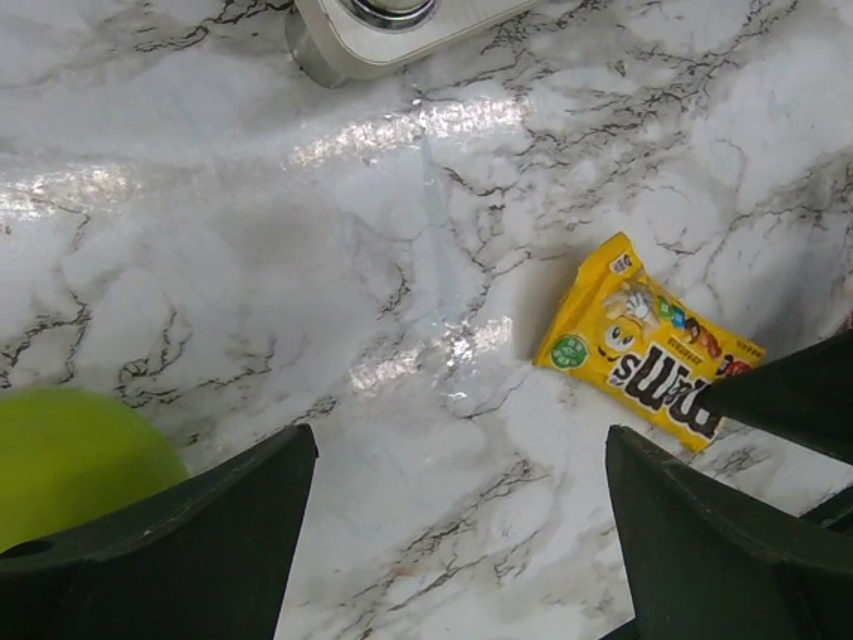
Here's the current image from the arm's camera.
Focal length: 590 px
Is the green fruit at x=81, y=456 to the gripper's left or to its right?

left

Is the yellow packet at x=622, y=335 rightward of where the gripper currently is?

yes

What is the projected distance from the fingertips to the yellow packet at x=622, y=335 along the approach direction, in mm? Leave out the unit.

91

